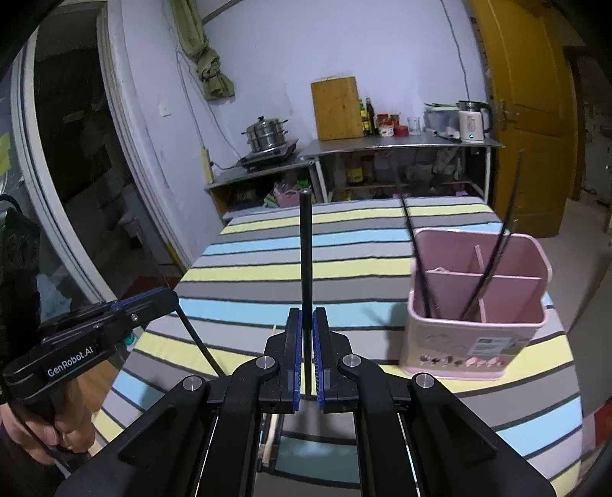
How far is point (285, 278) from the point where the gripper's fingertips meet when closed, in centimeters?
31.7

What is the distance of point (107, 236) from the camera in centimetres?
245.0

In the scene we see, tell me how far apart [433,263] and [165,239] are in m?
1.58

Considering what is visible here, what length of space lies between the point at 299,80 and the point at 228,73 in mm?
572

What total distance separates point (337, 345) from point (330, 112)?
1656 mm

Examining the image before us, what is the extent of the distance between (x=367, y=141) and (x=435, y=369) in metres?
1.32

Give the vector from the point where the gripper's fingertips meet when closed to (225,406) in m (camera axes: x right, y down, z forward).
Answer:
(-0.024, 0.008, -0.073)

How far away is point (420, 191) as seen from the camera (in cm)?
131.3

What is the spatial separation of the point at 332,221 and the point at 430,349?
42.7 centimetres

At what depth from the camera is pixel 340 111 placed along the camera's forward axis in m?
1.35

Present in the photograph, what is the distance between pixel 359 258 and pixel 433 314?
0.24m

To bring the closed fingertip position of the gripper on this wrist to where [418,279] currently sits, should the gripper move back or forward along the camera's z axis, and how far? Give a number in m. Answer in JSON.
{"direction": "forward", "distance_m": 0.073}

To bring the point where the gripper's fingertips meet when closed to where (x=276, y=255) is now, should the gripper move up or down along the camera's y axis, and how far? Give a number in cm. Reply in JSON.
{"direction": "up", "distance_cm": 3.8}

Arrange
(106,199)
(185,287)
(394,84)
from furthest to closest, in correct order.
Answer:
(106,199)
(394,84)
(185,287)

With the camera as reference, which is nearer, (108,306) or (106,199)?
(108,306)

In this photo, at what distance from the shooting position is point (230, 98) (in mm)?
1464

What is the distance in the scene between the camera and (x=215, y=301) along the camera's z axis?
0.44m

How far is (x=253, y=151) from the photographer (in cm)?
140.8

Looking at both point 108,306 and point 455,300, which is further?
point 455,300

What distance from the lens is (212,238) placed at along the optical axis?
154.6 cm

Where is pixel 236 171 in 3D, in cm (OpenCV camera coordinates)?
(-45.4, -57.8, 147.6)

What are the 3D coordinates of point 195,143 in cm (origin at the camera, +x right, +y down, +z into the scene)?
(-71.8, -74.5, 131.0)

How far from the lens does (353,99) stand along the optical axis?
4.199 feet

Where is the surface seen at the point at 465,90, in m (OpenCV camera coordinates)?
(1.129, -1.164, 1.035)

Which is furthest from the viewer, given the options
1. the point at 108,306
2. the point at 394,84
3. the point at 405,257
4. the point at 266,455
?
the point at 394,84

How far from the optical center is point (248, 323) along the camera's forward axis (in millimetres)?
372

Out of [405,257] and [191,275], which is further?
[191,275]
